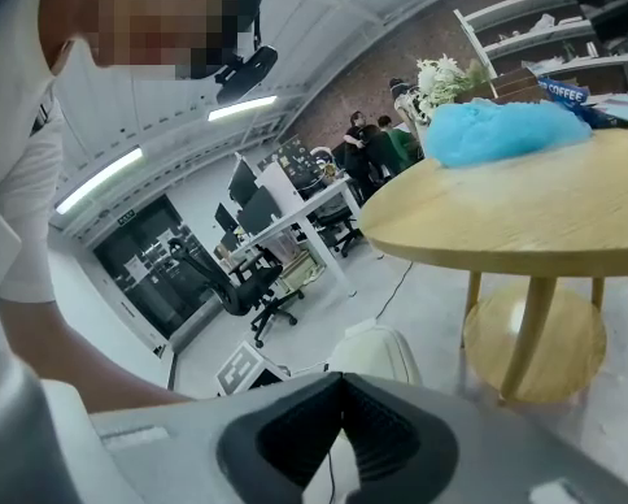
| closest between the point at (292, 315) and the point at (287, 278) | the point at (292, 315) |
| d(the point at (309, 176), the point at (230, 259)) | 2.3 metres |
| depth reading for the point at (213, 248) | 4.2 metres |
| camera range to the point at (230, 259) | 3.1 metres |
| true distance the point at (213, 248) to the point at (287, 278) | 2.8 metres |
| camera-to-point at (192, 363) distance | 2.3 metres |
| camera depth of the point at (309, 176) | 1.4 metres |
